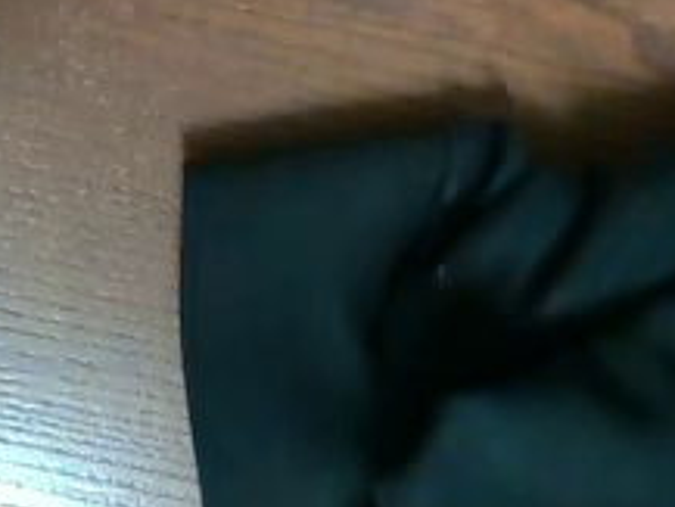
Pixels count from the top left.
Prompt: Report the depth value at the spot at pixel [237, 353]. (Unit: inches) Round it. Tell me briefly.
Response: 10 inches or so.

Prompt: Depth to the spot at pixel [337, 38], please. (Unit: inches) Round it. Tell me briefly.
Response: I'd say 10 inches.

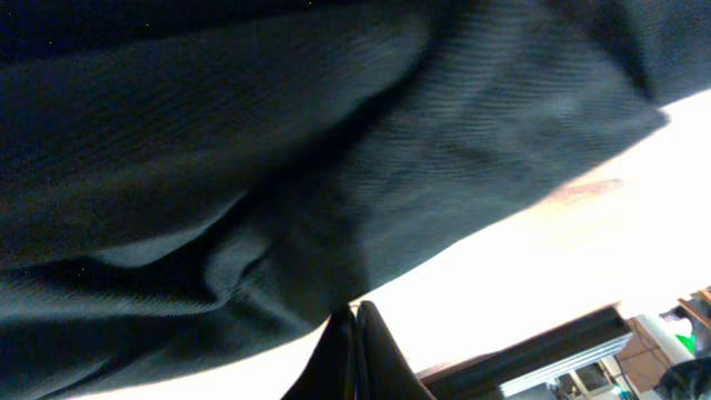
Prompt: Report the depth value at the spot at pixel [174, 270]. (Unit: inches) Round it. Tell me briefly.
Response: 4 inches or so.

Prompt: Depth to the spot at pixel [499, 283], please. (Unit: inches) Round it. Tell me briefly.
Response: I'd say 7 inches.

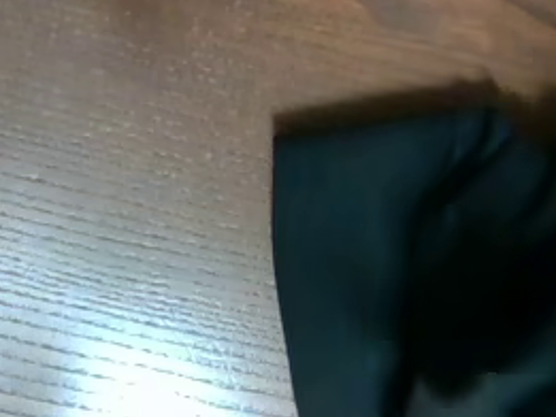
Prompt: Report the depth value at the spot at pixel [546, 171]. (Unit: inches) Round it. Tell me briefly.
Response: 10 inches or so.

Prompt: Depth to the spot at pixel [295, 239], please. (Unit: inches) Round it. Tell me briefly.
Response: I'd say 10 inches.

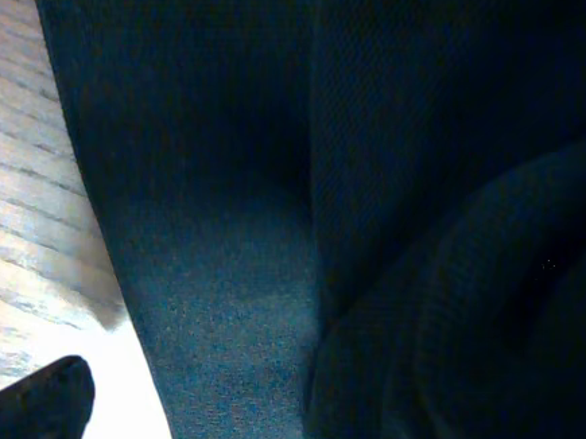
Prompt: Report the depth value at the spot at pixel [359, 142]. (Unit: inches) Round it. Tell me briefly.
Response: 4 inches or so.

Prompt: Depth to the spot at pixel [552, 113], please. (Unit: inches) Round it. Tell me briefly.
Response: I'd say 4 inches.

